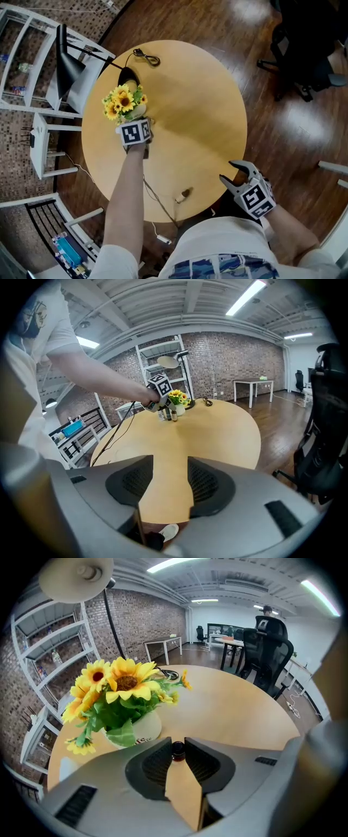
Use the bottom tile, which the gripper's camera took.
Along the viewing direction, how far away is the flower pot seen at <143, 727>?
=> 0.142 m
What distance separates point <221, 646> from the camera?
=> 4.257 m
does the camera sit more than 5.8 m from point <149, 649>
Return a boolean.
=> False
